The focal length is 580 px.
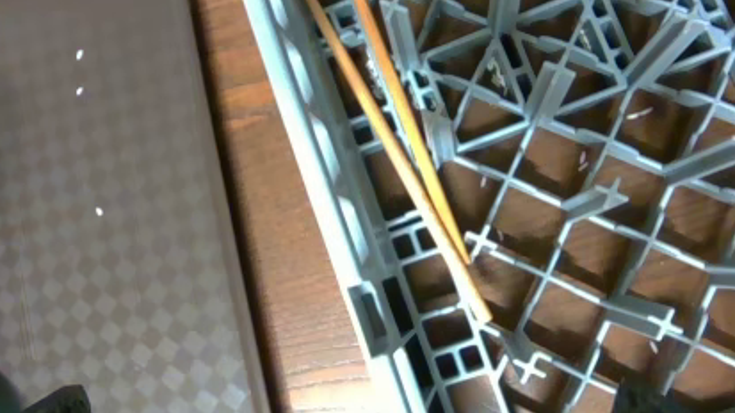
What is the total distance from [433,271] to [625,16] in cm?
16.9

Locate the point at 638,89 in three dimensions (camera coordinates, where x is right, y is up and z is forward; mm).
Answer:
(142, 61, 308)

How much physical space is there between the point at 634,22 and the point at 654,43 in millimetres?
52

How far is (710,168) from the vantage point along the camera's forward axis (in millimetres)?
259

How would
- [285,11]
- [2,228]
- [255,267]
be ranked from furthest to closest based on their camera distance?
[2,228] > [255,267] > [285,11]

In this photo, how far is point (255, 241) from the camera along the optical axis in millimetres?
345

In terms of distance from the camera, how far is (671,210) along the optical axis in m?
0.30

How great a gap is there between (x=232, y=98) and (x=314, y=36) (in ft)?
0.23

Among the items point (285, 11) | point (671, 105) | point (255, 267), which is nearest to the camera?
point (285, 11)

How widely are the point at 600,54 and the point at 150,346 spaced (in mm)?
304

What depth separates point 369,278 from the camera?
0.799ft

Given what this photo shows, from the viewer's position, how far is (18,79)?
38.1cm

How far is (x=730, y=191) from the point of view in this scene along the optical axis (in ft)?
0.93

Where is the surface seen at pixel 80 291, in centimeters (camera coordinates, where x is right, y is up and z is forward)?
(-18.1, -5.3, 35.8)

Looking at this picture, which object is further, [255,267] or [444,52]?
[255,267]

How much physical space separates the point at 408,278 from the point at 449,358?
0.158 feet

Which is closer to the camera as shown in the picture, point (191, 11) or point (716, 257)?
point (716, 257)

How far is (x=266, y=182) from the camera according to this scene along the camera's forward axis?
0.35 meters

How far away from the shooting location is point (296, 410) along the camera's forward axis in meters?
0.33

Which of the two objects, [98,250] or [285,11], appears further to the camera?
[98,250]

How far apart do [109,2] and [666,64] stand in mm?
330

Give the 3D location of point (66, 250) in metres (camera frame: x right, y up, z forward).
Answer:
(-0.192, -0.028, 0.362)

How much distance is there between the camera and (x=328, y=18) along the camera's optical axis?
33.0 centimetres
